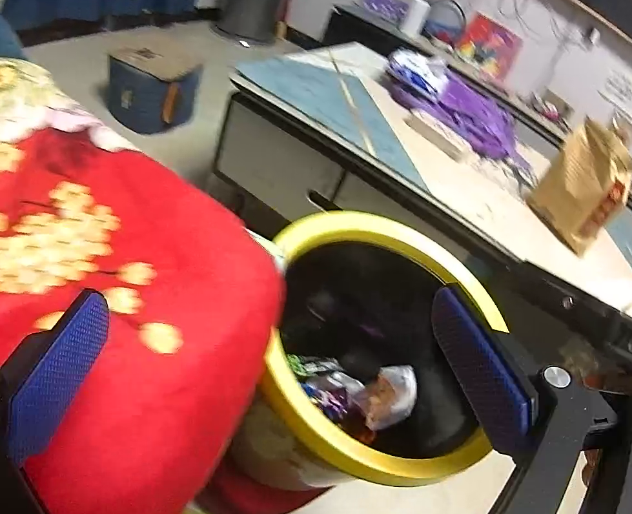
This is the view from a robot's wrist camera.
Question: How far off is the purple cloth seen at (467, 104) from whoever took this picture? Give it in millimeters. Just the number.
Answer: 972

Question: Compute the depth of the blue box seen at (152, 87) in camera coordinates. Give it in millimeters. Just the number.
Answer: 1074

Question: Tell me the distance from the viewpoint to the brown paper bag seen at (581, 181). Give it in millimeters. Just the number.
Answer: 689

